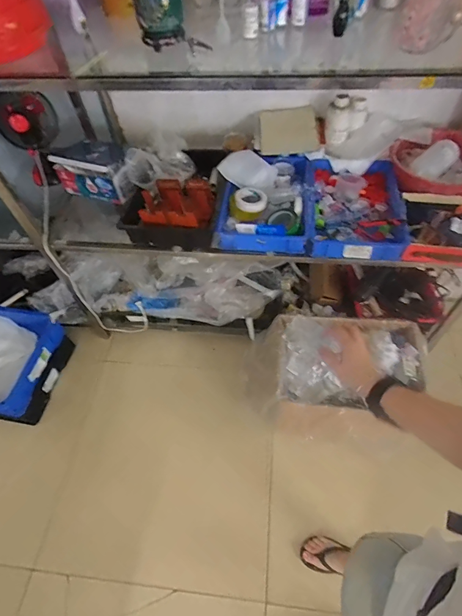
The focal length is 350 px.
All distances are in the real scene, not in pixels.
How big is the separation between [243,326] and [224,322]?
96 mm

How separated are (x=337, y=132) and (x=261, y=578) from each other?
157.4cm

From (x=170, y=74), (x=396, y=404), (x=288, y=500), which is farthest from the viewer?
(x=288, y=500)

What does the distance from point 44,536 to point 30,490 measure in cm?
19.2

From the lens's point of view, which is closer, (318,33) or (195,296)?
(318,33)

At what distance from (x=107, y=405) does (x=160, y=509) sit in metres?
0.589

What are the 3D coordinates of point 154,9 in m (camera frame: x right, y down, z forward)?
(-0.153, -0.600, 0.708)

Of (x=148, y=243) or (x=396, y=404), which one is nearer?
(x=396, y=404)

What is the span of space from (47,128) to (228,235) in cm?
81.4

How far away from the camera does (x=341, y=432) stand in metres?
1.249

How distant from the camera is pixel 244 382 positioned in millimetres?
1343

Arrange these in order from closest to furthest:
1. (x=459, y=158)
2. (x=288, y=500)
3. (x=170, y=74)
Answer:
(x=170, y=74)
(x=459, y=158)
(x=288, y=500)

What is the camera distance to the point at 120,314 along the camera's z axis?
1495mm

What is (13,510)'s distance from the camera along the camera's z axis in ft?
4.199

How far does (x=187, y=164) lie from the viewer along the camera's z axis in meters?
1.227

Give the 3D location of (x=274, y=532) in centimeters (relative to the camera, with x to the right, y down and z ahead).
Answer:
(15.4, 79.0, 124.0)

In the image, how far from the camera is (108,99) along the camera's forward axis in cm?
133.5

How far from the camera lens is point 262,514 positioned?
4.143 ft

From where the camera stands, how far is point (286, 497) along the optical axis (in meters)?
1.279

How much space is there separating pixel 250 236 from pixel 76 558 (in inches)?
46.60

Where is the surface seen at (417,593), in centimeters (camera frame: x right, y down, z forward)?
(21.2, 32.4, 40.1)

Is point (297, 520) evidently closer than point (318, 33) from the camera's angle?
No

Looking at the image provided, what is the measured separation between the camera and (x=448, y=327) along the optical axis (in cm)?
149.0
